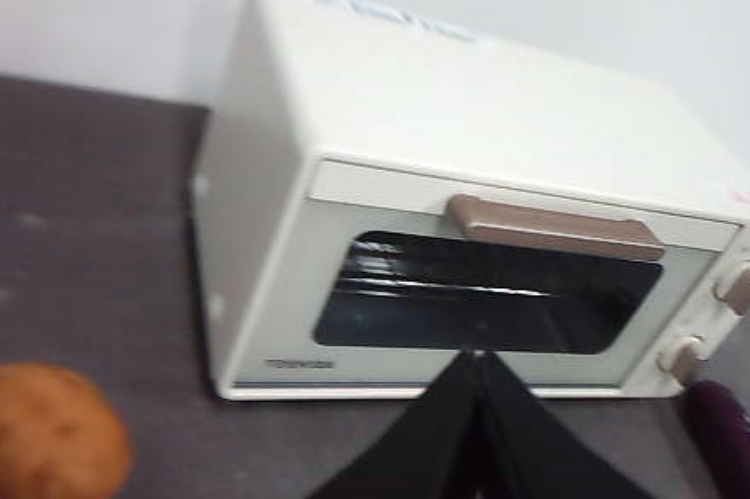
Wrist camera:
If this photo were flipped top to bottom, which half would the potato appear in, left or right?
Left
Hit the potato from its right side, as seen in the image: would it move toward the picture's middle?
No
